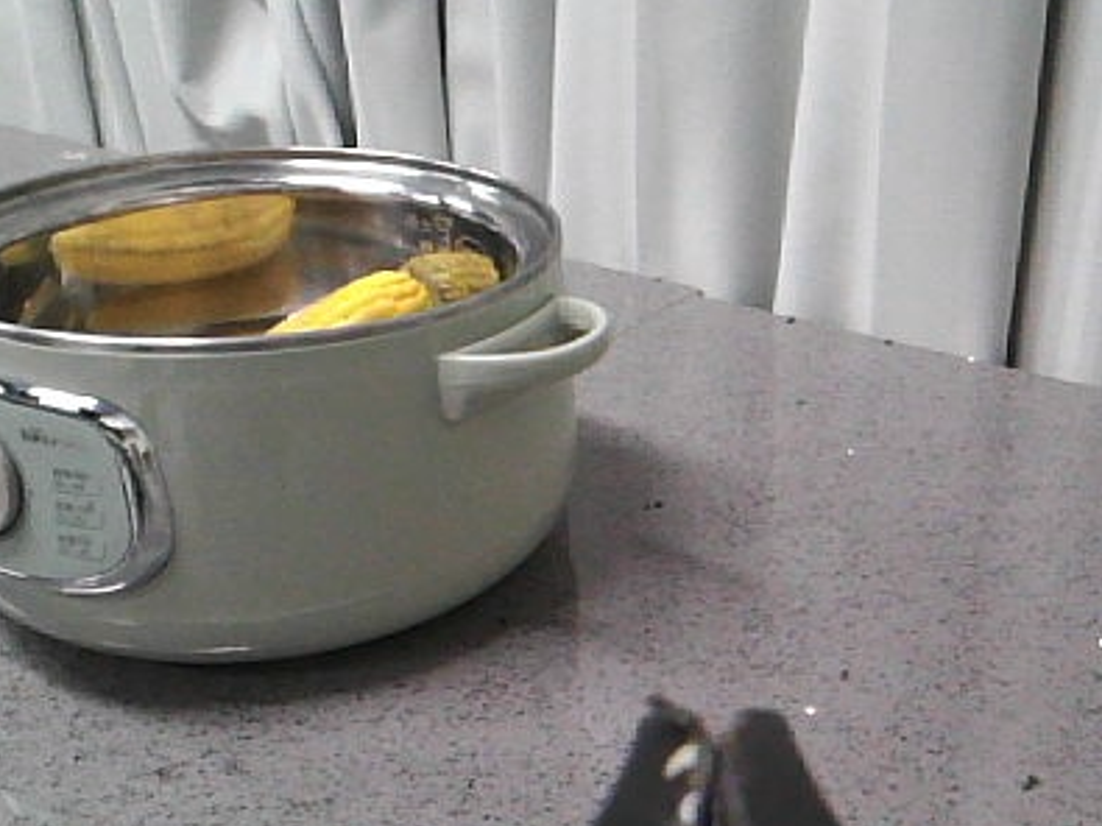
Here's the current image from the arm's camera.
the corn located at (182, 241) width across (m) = 0.032
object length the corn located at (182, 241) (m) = 0.102
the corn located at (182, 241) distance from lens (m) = 0.601
